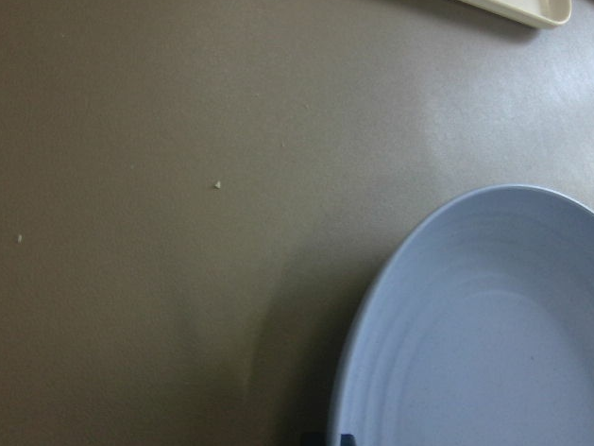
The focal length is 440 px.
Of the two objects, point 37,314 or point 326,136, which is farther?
point 326,136

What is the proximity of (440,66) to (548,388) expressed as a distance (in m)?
0.177

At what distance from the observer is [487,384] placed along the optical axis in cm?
19.8

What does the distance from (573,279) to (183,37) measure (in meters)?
0.223

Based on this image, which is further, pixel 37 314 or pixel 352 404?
pixel 352 404

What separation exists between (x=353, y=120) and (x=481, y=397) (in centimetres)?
13.8

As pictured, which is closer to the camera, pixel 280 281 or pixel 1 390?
pixel 1 390

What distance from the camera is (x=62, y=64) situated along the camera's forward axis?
0.150 m

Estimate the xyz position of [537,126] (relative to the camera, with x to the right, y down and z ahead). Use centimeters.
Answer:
(15.3, -6.2, 27.9)

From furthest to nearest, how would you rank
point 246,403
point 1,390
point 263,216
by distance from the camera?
point 263,216, point 246,403, point 1,390

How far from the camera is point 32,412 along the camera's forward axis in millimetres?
124

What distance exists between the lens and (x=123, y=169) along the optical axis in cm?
15.1

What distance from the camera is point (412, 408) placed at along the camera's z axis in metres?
0.176

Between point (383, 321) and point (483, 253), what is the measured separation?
0.068 metres

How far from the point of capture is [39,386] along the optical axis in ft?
0.413

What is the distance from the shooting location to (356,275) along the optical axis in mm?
187

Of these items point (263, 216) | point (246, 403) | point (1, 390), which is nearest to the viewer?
point (1, 390)

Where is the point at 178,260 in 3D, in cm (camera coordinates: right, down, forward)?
(-4.1, 1.3, 15.3)

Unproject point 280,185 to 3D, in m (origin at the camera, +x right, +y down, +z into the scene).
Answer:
(-0.007, -0.015, 0.179)

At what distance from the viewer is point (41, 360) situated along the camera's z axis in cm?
12.8

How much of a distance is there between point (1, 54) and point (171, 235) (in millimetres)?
80

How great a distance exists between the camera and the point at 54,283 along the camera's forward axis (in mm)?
134

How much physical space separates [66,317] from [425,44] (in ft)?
0.724
